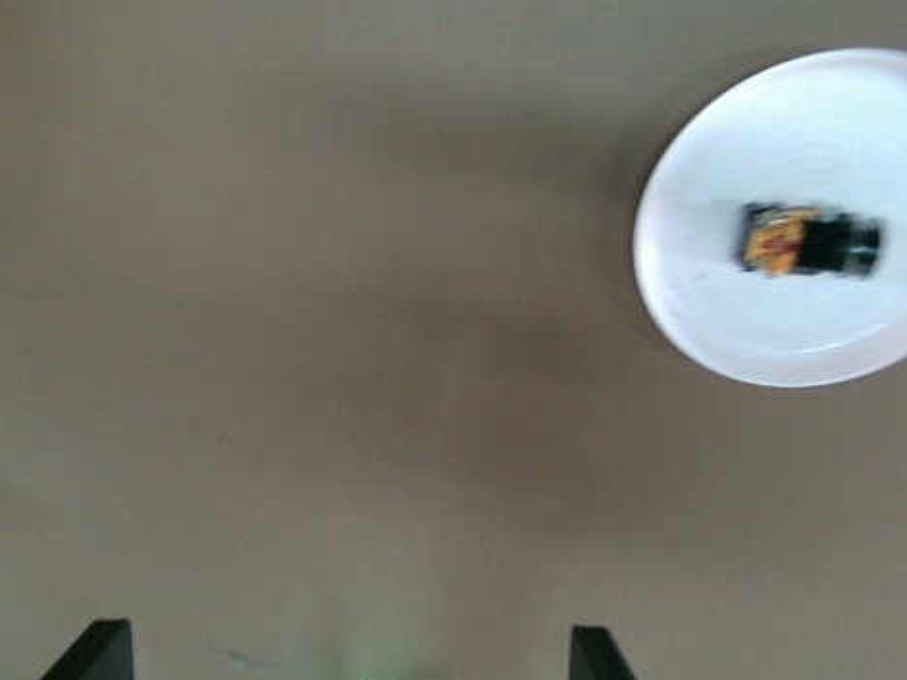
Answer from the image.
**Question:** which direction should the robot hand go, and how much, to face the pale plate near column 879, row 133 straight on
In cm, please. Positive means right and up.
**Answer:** [26.0, 15.8]

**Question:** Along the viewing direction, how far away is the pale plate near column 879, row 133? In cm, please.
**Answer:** 38.6

